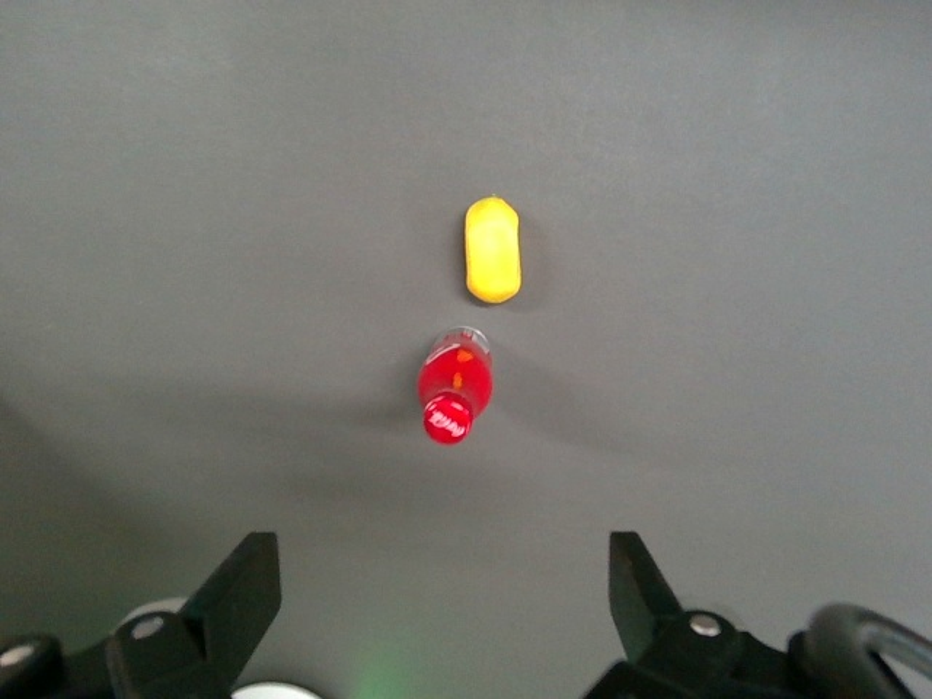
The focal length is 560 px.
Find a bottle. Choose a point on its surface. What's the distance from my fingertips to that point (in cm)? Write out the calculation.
Where the fingertips would meet: at (437, 543), depth ~ 15.5 cm
Bottle: at (455, 382), depth ~ 34.8 cm
Forward = object depth - fingertip depth = 34.8 - 15.5 = 19.3 cm
Right of the fingertips ~ -0.1 cm
Down from the fingertips ~ -3.3 cm
Straight-line distance = sqrt(forward**2 + right**2 + down**2) = sqrt(19.3**2 + (-0.1)**2 + (-3.3)**2) = 19.6 cm
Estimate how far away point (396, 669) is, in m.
0.557
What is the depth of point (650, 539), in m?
0.529
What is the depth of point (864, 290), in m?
0.484
